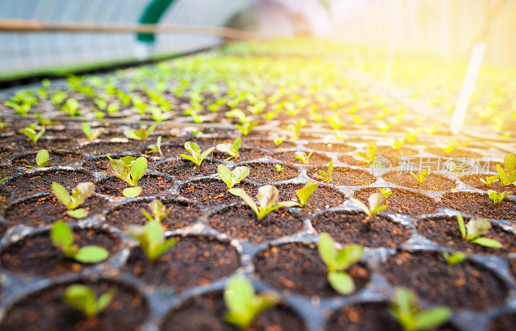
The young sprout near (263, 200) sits 18.1 centimetres from the camera.
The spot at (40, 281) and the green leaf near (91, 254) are 1.8 centimetres apart.
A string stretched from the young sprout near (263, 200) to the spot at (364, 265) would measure 5.4 centimetres.
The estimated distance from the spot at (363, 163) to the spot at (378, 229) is 9.2 centimetres.
